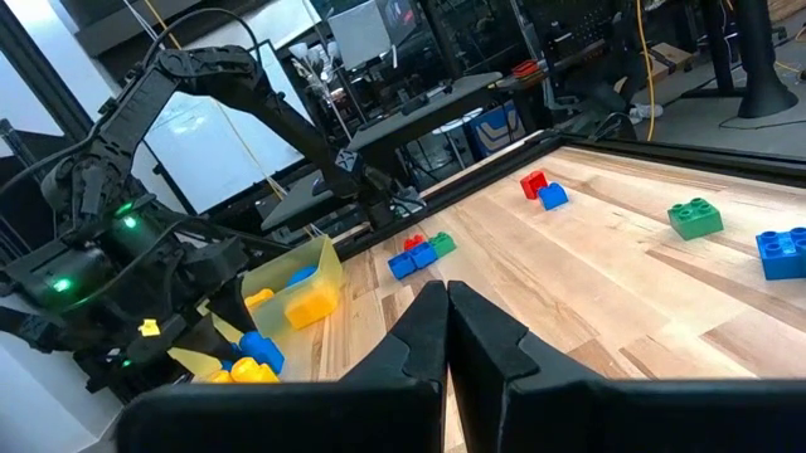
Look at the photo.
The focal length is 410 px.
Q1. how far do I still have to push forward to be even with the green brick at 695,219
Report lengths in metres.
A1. 0.247

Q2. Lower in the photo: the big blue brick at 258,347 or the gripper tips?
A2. the big blue brick at 258,347

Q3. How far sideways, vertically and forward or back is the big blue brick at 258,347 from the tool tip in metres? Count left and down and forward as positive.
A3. [0.195, 0.252, 0.314]

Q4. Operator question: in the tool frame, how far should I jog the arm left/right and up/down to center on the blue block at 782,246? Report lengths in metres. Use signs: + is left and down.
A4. [-0.253, 0.057]

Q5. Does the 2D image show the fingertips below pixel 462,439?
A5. no

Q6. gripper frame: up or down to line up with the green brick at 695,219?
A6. down

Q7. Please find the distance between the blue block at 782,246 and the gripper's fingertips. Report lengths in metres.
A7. 0.310

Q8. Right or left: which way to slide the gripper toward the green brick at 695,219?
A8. right

